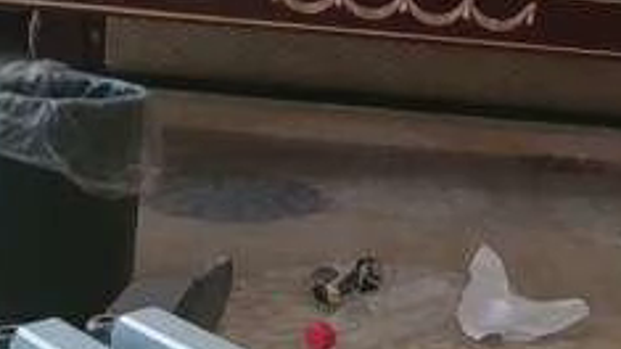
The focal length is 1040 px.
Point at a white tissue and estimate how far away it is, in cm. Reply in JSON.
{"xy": [490, 313], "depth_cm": 126.2}
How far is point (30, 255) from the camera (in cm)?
109.8
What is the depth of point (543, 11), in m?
1.774
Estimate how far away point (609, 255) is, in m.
1.648
